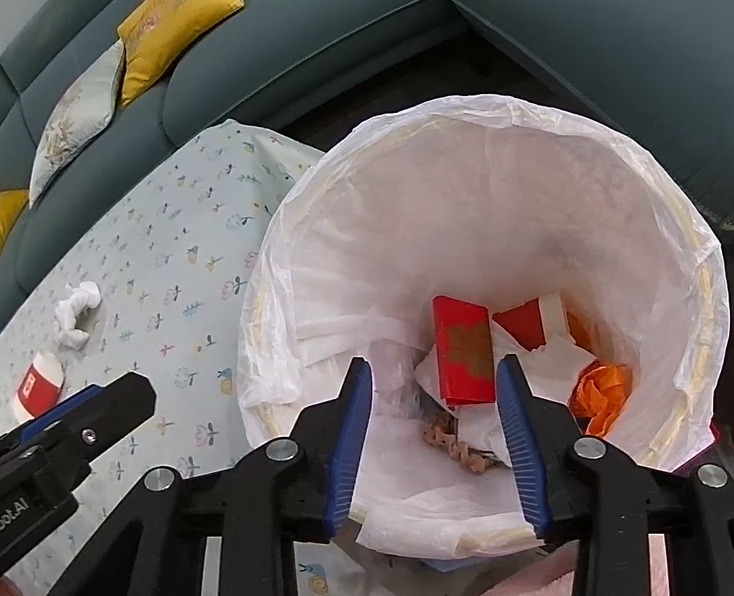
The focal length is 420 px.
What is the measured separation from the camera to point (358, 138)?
26.0 cm

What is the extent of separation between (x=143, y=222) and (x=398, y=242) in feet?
1.02

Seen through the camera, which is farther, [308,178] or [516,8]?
[516,8]

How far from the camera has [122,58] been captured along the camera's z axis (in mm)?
959

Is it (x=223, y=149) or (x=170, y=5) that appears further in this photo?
(x=170, y=5)

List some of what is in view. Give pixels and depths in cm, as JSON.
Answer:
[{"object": "lined bin", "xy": [363, 137], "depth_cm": 25.9}]

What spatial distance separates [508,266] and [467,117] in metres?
0.15

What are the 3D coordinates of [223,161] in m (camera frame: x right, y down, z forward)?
(-0.152, -0.136, 0.401)

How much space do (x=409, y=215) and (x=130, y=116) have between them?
909 millimetres

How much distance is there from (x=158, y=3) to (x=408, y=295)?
44.49 inches

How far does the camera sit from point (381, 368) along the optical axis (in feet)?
1.10

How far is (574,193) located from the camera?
24.7 centimetres

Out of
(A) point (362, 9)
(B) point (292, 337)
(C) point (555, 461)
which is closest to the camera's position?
(C) point (555, 461)

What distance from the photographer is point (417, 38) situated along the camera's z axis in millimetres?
787

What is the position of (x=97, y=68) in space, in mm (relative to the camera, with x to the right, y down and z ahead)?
(-847, -647, 927)

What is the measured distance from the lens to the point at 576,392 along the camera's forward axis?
0.28 metres

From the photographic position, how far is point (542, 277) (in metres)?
0.34

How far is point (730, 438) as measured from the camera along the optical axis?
0.39 meters
